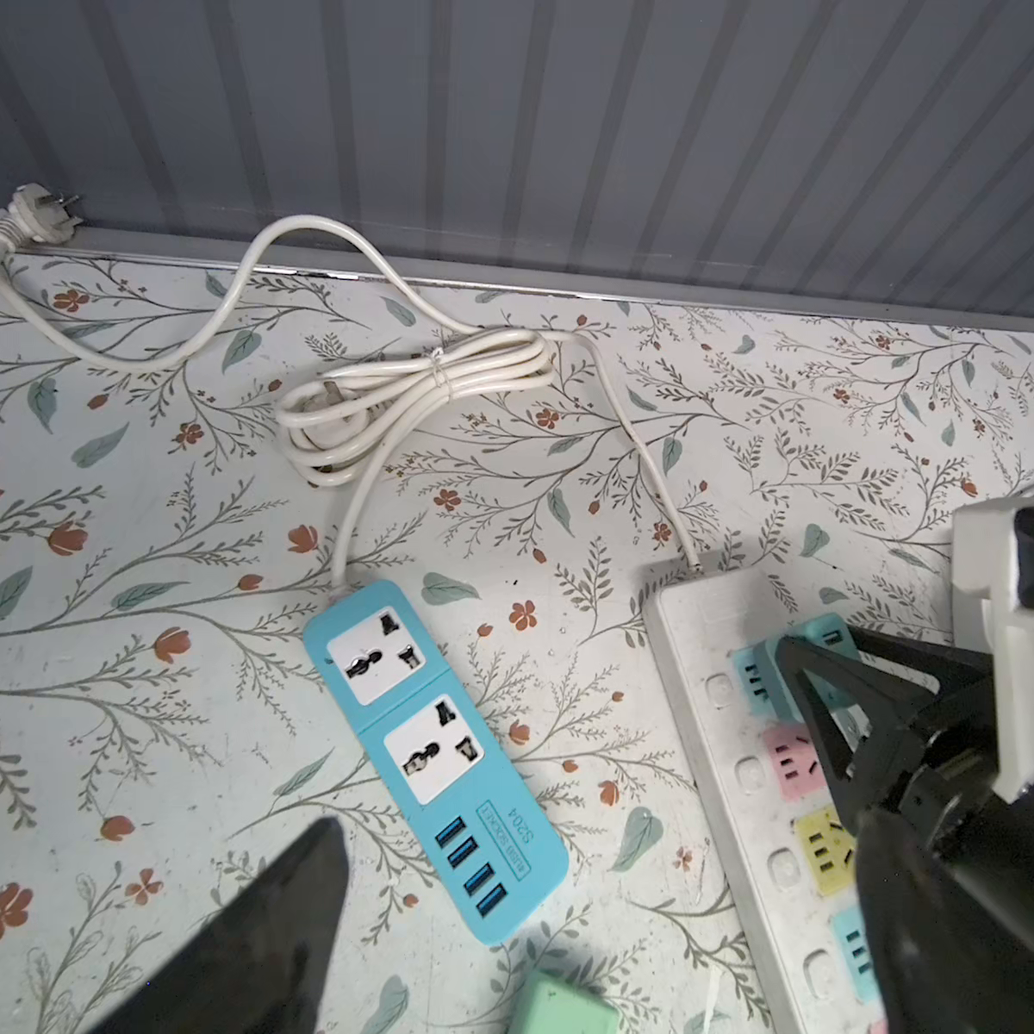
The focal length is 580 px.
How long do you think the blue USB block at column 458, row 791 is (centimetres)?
It's about 15.8 centimetres long.

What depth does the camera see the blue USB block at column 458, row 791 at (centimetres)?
About 26.3 centimetres from the camera.

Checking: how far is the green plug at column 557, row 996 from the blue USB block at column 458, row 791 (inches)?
My estimate is 3.5 inches.

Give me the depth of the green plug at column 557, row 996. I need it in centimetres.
Depth: 24.4 centimetres.

